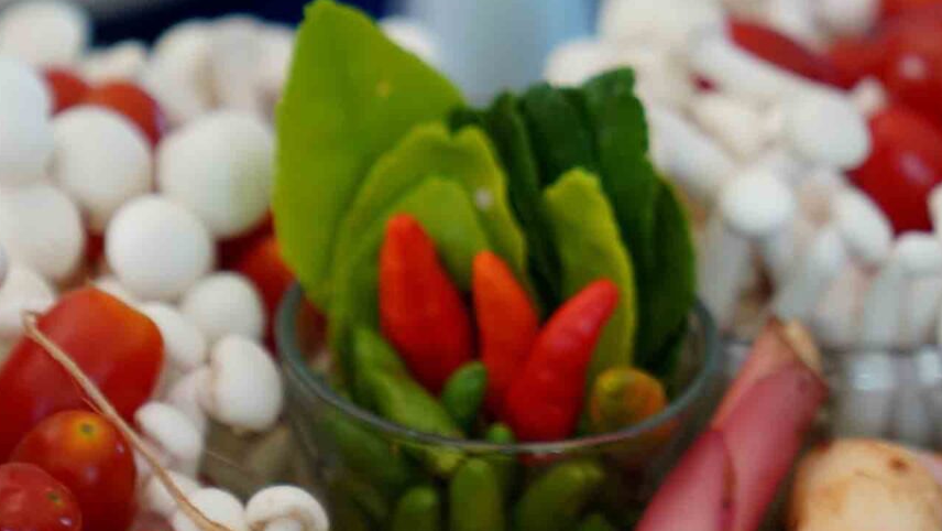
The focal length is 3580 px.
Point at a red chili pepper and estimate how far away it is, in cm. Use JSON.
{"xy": [422, 305], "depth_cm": 59.7}
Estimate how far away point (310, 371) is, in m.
0.605
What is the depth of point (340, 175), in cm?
61.6
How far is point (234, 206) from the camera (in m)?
0.636
